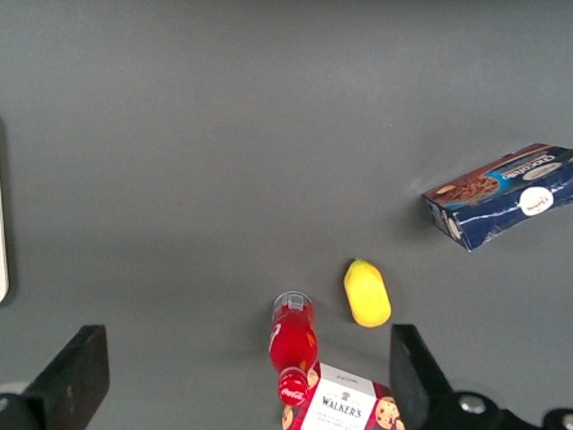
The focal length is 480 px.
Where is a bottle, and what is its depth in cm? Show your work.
Pixel: (295, 343)
Edge pixels: (269, 348), (316, 348)
Span in pixels = 316 - 269 = 47 px
Real span ≈ 5.0 cm
Distance = focal length × real span / span in pixels = 480 × 5.0 / 47 = 51.1 cm
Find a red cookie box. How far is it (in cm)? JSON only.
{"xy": [347, 414], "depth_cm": 59.0}
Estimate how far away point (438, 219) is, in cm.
56.5
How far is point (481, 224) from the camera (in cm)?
47.7
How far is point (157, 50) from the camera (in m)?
0.586
